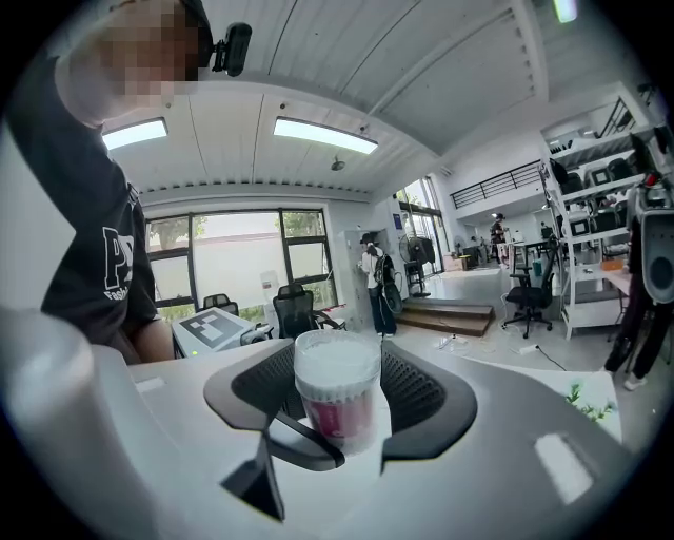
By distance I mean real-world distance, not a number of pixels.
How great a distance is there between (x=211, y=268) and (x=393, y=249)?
381.6 centimetres

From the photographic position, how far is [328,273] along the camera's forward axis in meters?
3.373

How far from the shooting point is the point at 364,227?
141.05 inches

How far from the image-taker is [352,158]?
2.281 metres

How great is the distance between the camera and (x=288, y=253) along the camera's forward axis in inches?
114.90

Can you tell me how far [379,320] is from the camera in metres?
2.345

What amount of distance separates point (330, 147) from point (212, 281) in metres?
2.820

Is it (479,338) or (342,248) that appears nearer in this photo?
(479,338)

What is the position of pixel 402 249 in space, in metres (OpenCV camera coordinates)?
(1.620, -0.339, 3.880)

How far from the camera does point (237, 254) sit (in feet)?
8.282

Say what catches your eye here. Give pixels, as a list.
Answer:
- round white lid (338, 365)

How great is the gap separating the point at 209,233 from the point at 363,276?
113.46 inches

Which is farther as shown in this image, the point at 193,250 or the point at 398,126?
the point at 193,250

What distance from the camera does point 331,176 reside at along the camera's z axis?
107.00 inches

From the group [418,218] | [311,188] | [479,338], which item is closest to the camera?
[479,338]

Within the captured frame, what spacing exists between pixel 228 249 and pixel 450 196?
646.6cm

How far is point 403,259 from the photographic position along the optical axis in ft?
12.423

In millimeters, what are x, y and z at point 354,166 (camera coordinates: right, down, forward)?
(259, -1676, 2499)
